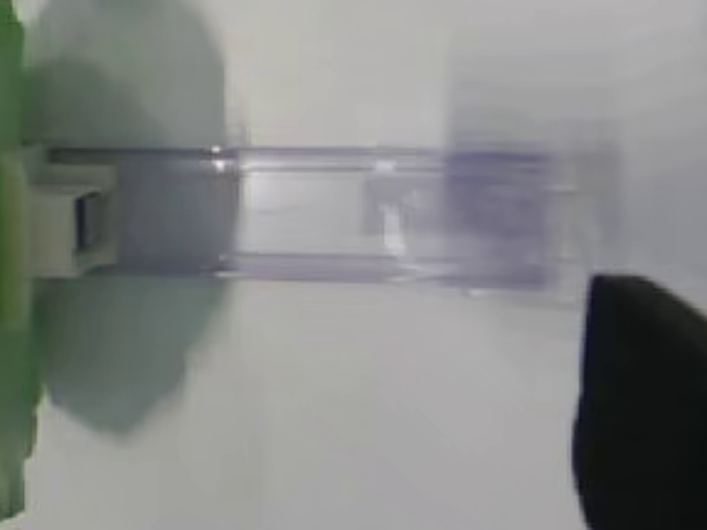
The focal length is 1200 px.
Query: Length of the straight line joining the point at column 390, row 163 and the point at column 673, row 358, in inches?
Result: ~8.1 in
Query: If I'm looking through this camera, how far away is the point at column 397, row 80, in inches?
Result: ~11.9 in
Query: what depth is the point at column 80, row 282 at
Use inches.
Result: ~12.8 in
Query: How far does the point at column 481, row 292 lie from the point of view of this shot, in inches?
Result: ~12.2 in
